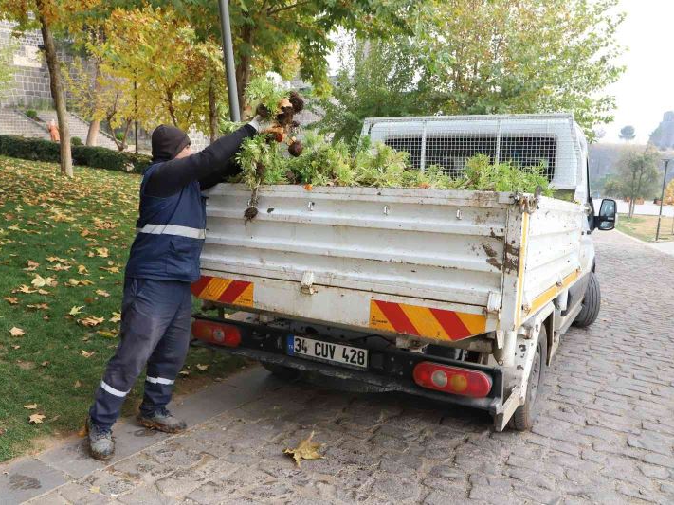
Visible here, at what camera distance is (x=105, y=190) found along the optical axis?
498 inches

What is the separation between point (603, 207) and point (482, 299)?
3861 millimetres

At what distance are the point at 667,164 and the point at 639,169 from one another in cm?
3105

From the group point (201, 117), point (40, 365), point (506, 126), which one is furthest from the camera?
point (201, 117)

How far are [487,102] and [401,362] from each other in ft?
33.3

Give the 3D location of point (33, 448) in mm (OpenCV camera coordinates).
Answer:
(-1750, 1133, 3131)

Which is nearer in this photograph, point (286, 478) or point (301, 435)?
point (286, 478)

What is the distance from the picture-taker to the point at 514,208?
101 inches

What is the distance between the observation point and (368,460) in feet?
10.7

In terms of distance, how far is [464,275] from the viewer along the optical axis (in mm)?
2759

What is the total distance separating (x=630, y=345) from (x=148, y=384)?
17.6 feet

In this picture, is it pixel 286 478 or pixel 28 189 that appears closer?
pixel 286 478

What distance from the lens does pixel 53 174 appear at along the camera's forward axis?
45.8ft

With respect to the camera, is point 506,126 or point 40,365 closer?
point 40,365

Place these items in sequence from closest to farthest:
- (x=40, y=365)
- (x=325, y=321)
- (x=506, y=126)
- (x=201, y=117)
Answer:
(x=325, y=321)
(x=40, y=365)
(x=506, y=126)
(x=201, y=117)

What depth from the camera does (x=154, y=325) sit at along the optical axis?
3235 millimetres

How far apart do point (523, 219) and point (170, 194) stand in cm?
201

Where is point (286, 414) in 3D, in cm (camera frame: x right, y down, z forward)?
(-36, 117, 390)

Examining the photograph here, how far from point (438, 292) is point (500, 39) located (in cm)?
1287

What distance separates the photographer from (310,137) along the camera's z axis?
3363 mm

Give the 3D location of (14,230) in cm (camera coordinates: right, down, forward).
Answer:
(-435, -29, 732)

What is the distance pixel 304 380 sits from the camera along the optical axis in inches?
173

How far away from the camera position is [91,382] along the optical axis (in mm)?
3973
